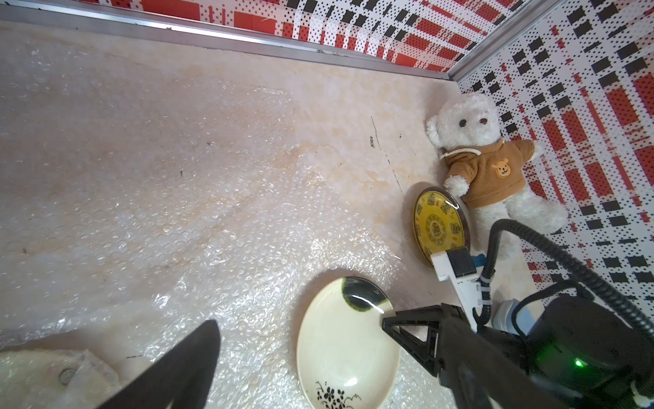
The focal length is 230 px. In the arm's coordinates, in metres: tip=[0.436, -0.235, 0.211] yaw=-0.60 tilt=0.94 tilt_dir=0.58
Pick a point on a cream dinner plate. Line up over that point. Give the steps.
Cream dinner plate: at (348, 343)
Going straight down, the gripper lands at: (249, 311)
Error right in the image: about 0.129 m
Error up in the image: about -0.039 m
Image right, in the arm's axes = (cos(yaw), sin(yaw)) = (cos(-0.60), sin(-0.60)) = (0.825, -0.565)
Image up, in the arm's axes = (-sin(yaw), cos(yaw)) = (0.565, 0.825)
Move = error right * image right + error up * image up = 0.129 * (0.825, -0.565) + (-0.039) * (0.565, 0.825) = (0.084, -0.105) m
Target = tip + move = (0.436, -0.235) + (0.084, -0.105) = (0.520, -0.340) m
Distance to move = sqrt(0.084^2 + (-0.105)^2) = 0.134 m
Lined up already (within 0.02 m)? 0.134 >= 0.02, so no
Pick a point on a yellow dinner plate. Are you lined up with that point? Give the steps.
Yellow dinner plate: at (438, 221)
Going straight down, the gripper lands at: (249, 311)
Error right in the image: about 0.331 m
Error up in the image: about 0.142 m
Image right, in the arm's axes = (cos(yaw), sin(yaw)) = (cos(-0.60), sin(-0.60)) = (0.825, -0.565)
Image up, in the arm's axes = (-sin(yaw), cos(yaw)) = (0.565, 0.825)
Move = error right * image right + error up * image up = 0.331 * (0.825, -0.565) + 0.142 * (0.565, 0.825) = (0.353, -0.070) m
Target = tip + move = (0.436, -0.235) + (0.353, -0.070) = (0.789, -0.305) m
Distance to move = sqrt(0.353^2 + (-0.070)^2) = 0.360 m
Lined up (within 0.02 m)? 0.360 >= 0.02, so no
